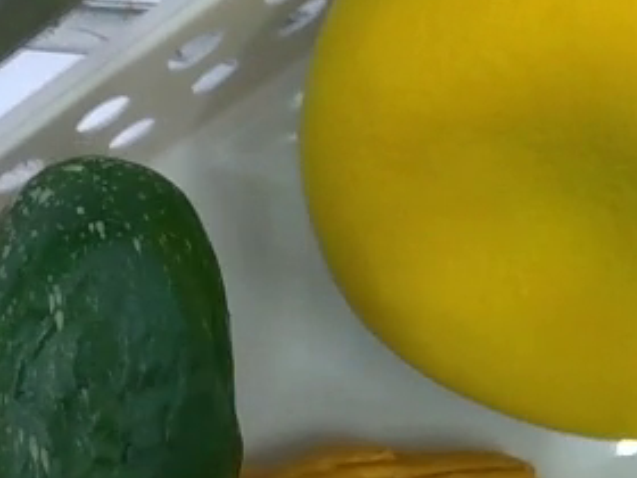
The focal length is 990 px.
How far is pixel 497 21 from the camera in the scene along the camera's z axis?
4.13 inches

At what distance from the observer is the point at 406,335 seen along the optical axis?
0.412ft

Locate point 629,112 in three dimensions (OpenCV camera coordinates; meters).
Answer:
(0.028, -0.011, 0.103)

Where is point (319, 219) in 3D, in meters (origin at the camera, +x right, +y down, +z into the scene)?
(0.000, -0.002, 0.126)

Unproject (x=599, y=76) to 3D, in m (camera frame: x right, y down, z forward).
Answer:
(0.025, -0.015, 0.102)

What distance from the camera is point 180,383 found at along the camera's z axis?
11.5cm

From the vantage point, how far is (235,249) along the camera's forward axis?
16.7 centimetres

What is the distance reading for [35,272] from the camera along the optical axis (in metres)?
0.112

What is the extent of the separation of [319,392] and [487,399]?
4.3 centimetres

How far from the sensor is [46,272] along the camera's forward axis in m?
0.112

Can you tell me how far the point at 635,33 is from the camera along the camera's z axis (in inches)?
3.95

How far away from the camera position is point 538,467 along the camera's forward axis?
164 mm

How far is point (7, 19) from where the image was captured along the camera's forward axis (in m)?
0.092
